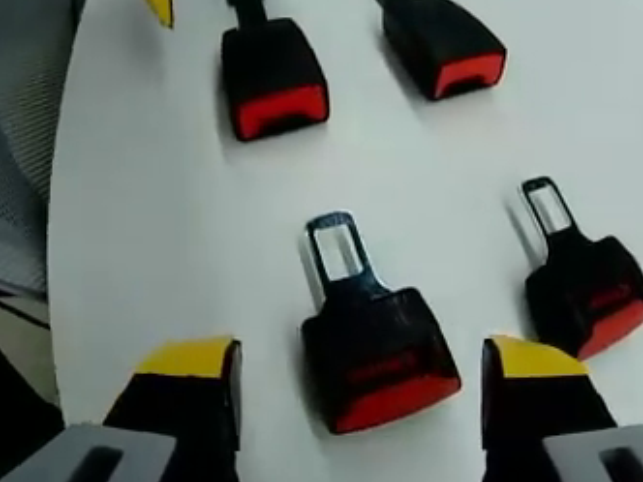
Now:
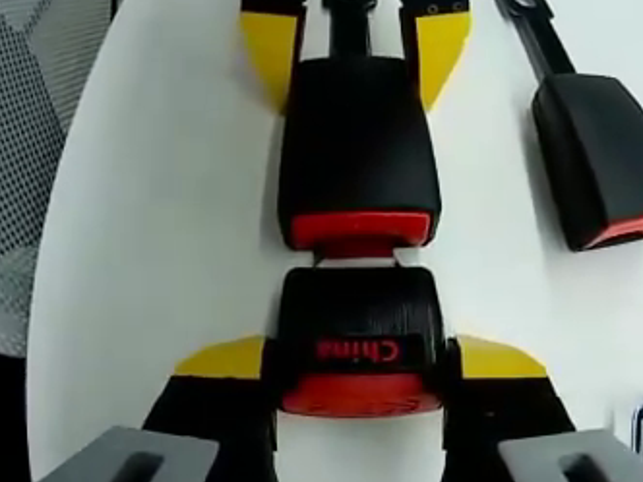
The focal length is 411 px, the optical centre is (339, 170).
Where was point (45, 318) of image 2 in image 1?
[64, 242]
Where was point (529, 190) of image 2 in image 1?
[391, 75]
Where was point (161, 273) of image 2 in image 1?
[151, 179]
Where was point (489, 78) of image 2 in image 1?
[350, 20]
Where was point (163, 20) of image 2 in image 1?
[112, 35]
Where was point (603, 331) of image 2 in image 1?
[474, 147]
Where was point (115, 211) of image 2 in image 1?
[108, 154]
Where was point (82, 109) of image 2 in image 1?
[65, 103]
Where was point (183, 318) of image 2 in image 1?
[172, 201]
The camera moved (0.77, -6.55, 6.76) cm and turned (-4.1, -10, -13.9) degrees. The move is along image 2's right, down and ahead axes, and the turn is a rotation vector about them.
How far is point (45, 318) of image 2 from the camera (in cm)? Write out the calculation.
Match in image 1: (64, 242)
Lens distortion: too large to triangulate
Estimated depth ≈ 12.4 cm
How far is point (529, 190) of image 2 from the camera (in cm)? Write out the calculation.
Match in image 1: (391, 75)
Lens distortion: too large to triangulate
Estimated depth ≈ 15.2 cm
